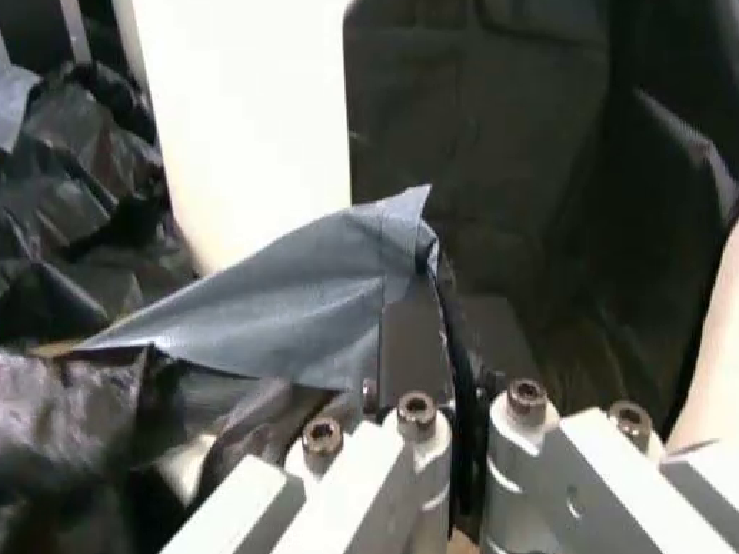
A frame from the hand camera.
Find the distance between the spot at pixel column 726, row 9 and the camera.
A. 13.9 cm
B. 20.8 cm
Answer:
B.
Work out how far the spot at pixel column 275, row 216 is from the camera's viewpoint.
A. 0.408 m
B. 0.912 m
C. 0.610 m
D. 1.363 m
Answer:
C.
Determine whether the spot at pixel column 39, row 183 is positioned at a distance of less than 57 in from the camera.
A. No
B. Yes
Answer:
B.
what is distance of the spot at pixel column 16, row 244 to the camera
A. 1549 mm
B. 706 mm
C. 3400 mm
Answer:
B.
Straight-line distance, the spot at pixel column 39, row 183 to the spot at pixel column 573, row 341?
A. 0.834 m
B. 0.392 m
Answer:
A.
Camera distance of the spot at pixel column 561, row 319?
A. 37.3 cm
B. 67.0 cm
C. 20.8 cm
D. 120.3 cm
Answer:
A.
